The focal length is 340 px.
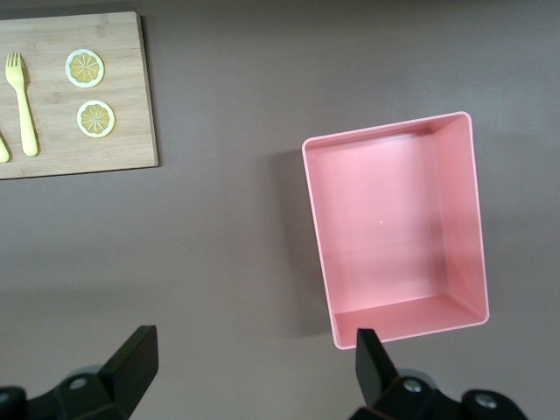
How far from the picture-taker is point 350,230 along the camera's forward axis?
0.588m

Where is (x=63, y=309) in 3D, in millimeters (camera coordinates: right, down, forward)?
(-390, 175, 598)

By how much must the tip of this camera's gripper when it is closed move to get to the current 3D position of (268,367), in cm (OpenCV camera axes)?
(-1.5, 22.7, 45.7)

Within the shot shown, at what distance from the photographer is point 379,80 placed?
0.555 m

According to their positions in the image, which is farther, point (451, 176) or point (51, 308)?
point (51, 308)

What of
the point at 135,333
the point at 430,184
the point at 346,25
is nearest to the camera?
the point at 135,333

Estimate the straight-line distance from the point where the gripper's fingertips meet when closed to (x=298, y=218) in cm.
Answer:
42.5

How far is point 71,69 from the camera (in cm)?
53.2

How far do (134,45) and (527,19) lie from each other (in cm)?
63.3

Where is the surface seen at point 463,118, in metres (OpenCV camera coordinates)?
(0.258, -0.132, 0.479)

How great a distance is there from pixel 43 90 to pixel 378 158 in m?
0.555

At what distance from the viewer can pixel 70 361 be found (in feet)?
2.007

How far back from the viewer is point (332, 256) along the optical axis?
0.593m

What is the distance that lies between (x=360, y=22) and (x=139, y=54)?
0.356 meters

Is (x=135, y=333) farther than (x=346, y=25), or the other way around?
(x=346, y=25)

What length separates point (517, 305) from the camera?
614 mm

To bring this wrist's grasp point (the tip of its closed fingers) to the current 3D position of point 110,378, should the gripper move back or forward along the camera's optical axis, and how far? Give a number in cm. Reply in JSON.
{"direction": "back", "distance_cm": 5.1}

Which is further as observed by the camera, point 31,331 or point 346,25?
point 31,331

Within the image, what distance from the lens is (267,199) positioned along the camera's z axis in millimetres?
579

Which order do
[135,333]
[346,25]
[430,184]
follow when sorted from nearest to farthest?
[135,333]
[346,25]
[430,184]

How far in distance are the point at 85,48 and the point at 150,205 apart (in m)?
0.265

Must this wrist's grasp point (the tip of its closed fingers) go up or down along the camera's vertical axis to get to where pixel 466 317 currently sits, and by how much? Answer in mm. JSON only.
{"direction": "down", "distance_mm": 108}

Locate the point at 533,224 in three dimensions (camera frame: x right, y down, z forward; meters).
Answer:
(0.444, 0.023, 0.593)

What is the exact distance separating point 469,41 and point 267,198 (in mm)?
420

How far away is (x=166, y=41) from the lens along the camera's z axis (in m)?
0.541

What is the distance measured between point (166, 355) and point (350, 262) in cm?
37.3

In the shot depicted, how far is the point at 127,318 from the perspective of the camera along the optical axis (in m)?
0.603
